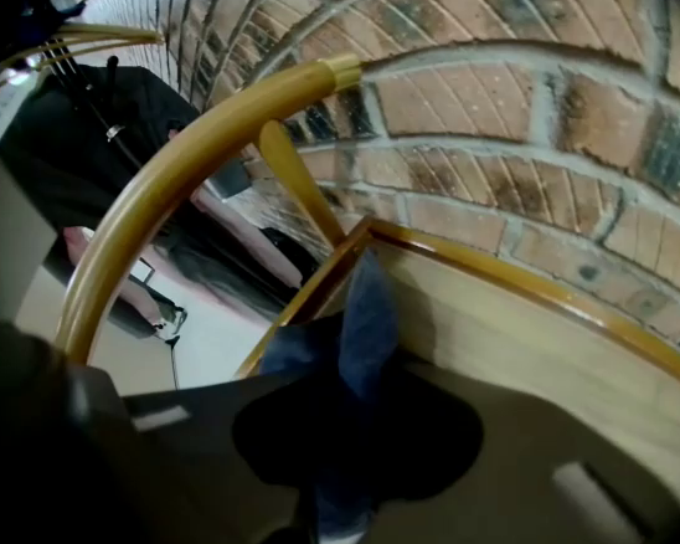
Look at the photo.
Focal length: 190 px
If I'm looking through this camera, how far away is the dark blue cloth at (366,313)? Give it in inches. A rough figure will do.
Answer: 4 inches
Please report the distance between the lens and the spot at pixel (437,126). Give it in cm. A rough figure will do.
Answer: 11 centimeters
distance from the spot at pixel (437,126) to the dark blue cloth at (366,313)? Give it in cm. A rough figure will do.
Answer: 14 centimeters
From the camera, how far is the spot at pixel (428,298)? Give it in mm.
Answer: 116 millimeters
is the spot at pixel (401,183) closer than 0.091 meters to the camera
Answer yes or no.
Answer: no
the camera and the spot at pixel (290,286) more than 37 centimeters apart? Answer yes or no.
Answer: yes
